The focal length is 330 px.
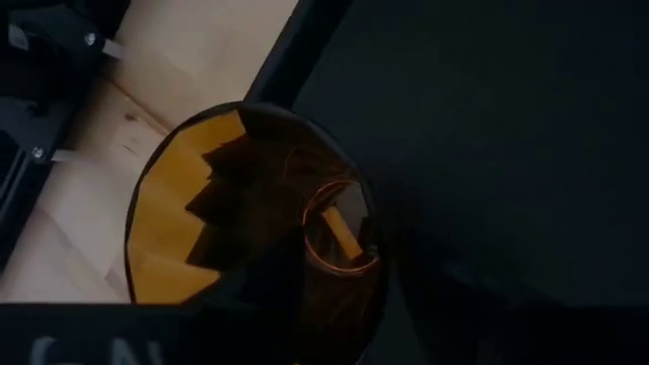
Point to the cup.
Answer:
(193, 233)

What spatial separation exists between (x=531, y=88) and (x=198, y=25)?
232mm

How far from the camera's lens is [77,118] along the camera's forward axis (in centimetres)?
29.3

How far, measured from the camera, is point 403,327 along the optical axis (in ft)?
0.60

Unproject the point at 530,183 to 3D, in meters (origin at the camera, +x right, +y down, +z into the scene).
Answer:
(0.104, -0.001, 0.166)

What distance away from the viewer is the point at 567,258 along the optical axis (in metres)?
0.16

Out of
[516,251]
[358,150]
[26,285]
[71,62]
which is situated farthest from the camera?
[26,285]

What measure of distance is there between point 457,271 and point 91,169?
0.32m

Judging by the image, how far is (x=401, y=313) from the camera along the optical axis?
0.18m

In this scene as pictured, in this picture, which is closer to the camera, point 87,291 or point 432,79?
point 432,79

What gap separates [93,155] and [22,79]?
0.07m

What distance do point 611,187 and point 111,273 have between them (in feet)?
1.12

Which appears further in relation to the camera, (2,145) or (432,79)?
(2,145)

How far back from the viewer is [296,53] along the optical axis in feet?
0.66

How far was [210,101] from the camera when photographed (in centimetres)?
24.2

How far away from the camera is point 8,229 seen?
0.31 metres

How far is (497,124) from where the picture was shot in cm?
17.3

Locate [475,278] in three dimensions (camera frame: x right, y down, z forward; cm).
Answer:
(3.1, 2.0, 6.9)
